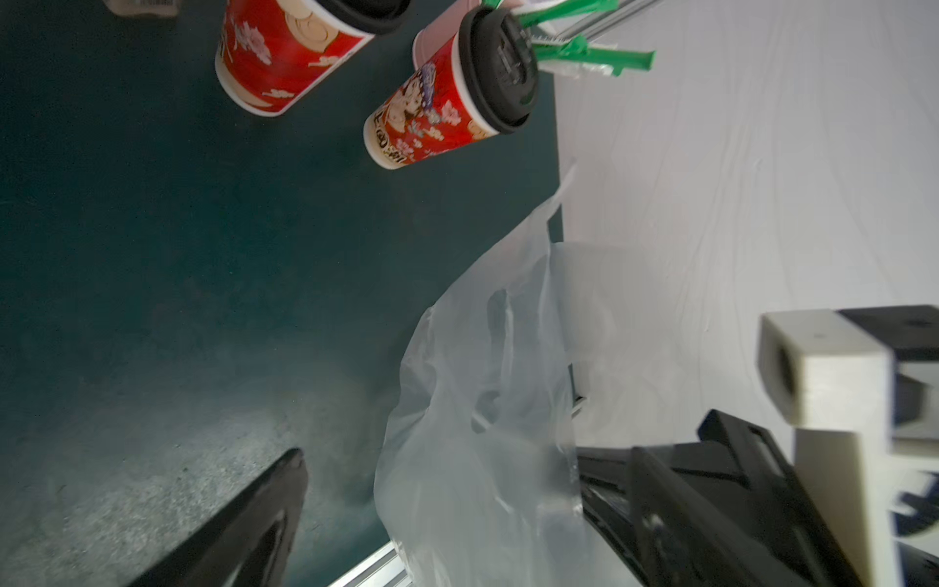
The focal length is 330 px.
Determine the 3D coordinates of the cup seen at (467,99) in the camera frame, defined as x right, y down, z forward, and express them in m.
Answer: (0.002, -0.129, 0.242)
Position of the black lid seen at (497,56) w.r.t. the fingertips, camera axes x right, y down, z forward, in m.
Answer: (0.023, -0.203, 0.138)
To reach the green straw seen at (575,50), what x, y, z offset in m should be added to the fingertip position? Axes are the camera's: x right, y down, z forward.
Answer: (0.100, -0.250, 0.201)
